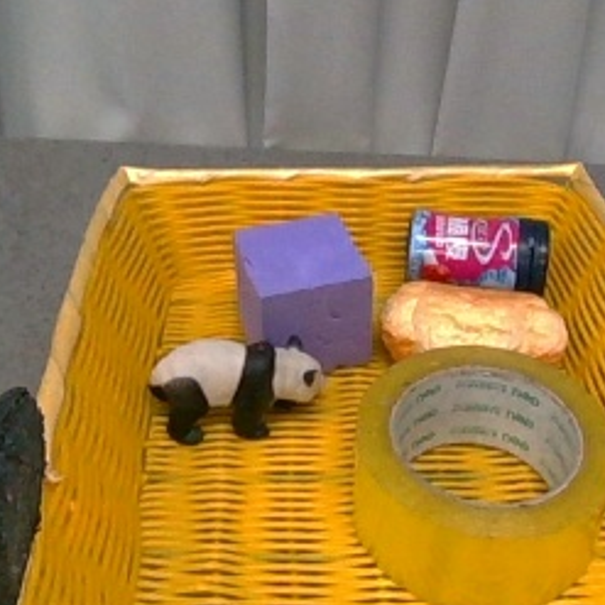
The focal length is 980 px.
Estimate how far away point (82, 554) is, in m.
0.369
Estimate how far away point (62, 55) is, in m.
0.693
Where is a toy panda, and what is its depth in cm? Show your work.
Pixel: (202, 375)
Edge pixels: (156, 396), (322, 378)
Span in pixels = sqrt((322 - 156)**2 + (396 - 378)**2) = 167 px
True span ~ 7.8 cm
Depth = focal length * true span / span in pixels = 980 * 7.8 / 167 = 45.8 cm
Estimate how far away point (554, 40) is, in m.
0.677
